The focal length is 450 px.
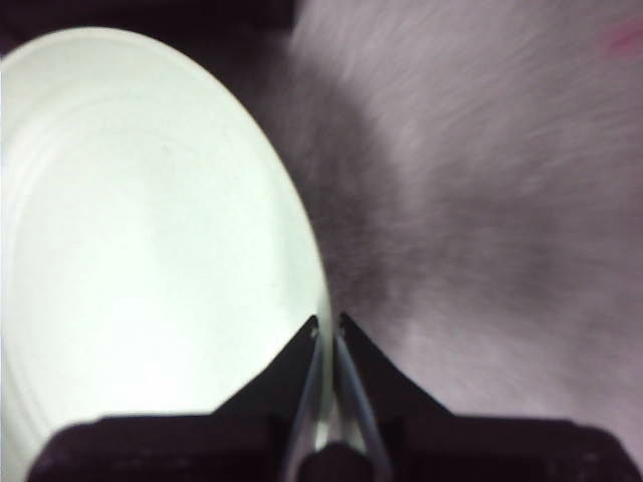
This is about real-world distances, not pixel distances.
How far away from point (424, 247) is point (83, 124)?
0.443 ft

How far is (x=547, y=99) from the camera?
0.138 metres

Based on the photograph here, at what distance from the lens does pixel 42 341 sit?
0.197m

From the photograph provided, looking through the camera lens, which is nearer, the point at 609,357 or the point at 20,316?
the point at 609,357

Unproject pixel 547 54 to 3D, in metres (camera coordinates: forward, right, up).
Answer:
(0.137, 0.066, 0.056)

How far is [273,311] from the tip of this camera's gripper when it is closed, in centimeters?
2.9

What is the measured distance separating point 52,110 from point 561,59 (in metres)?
0.178

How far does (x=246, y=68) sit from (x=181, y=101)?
0.033m

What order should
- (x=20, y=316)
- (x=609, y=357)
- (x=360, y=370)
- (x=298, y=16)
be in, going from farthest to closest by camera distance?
1. (x=20, y=316)
2. (x=298, y=16)
3. (x=609, y=357)
4. (x=360, y=370)

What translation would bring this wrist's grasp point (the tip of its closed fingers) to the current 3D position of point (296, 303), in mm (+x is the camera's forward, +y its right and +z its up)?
(16, -11, 5)

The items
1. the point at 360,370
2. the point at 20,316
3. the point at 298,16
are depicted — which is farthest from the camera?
the point at 20,316

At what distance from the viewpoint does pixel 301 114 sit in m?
0.166

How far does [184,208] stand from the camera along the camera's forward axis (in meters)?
0.167

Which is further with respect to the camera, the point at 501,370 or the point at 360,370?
the point at 501,370

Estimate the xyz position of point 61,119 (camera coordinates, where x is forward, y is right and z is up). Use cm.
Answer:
(17.4, -10.2, 4.6)

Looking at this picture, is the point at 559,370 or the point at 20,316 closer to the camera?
the point at 559,370

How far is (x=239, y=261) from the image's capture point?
0.161 metres

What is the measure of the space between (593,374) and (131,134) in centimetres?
17.6

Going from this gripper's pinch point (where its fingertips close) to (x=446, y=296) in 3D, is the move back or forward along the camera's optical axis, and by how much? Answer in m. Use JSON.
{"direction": "forward", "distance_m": 0.019}

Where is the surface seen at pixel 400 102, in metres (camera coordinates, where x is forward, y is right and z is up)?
(0.153, 0.024, 0.046)

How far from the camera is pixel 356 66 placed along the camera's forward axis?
0.158 meters

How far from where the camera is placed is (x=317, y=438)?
0.370 ft

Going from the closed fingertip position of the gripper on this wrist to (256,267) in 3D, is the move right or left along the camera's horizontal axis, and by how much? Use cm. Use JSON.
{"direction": "left", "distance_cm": 2.5}

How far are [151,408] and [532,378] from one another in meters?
0.141

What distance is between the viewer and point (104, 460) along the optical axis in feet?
0.173

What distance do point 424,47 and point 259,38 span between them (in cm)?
6.1

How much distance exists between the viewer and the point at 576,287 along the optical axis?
0.139 meters
